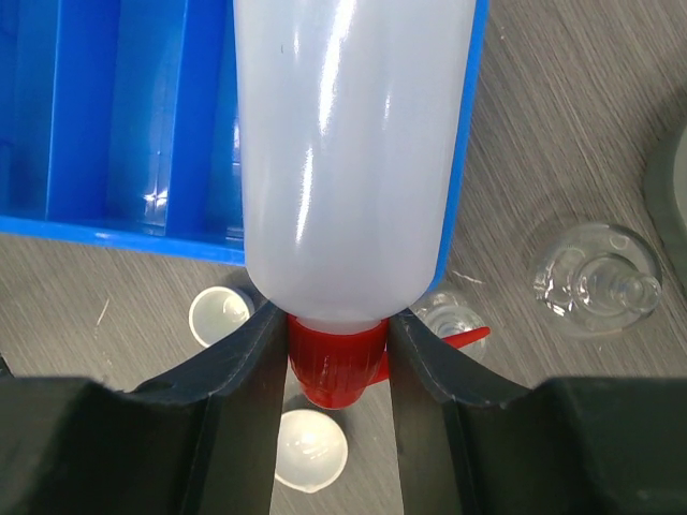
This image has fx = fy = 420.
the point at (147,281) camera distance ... 33.7 cm
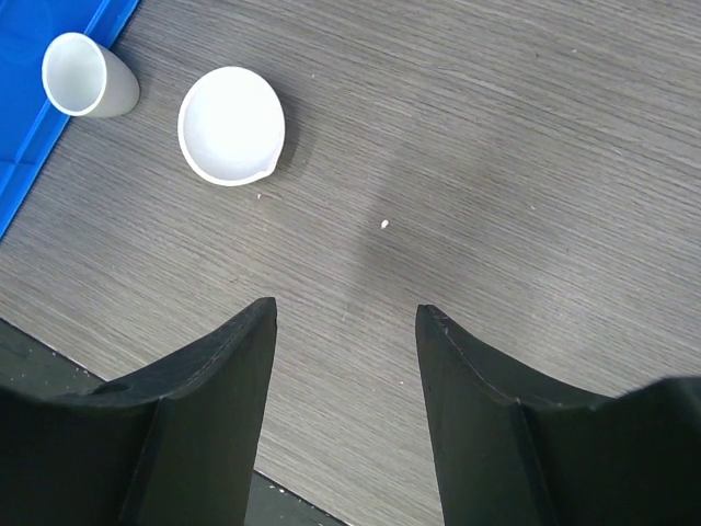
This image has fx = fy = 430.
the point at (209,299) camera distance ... 28.3 cm
